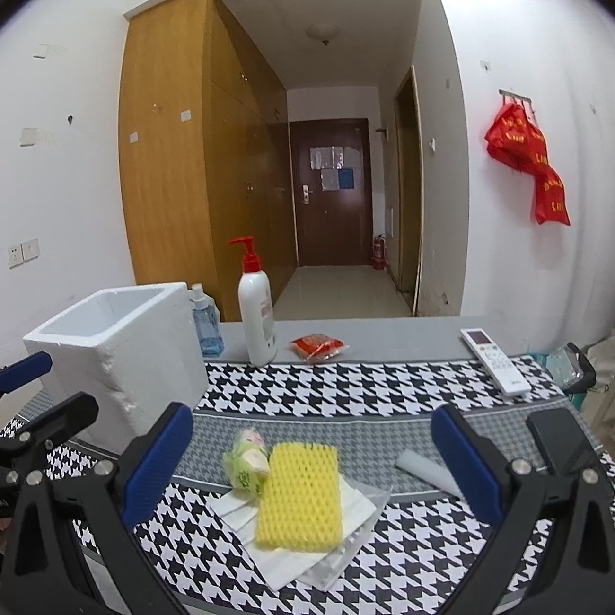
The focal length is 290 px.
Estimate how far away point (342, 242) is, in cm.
381.2
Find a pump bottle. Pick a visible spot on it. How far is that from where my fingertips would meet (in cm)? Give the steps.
Where the fingertips would meet: at (313, 402), depth ≈ 12.9 cm
Pump bottle: at (256, 316), depth ≈ 42.0 cm
Ahead = object depth − fingertip depth = 42.0 − 12.9 = 29.1 cm
Right of the fingertips ≈ -8.2 cm
Down from the fingertips ≈ -4.4 cm
Straight-line distance = √(ahead² + right² + down²) = √(29.1² + (-8.2)² + (-4.4)²) = 30.6 cm
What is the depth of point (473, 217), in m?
1.12
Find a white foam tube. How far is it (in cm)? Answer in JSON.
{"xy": [425, 470], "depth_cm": 24.3}
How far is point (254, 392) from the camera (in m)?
0.40
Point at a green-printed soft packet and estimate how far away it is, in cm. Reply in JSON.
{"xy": [245, 465], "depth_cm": 22.9}
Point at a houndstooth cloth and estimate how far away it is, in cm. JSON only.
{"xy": [357, 392], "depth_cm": 38.2}
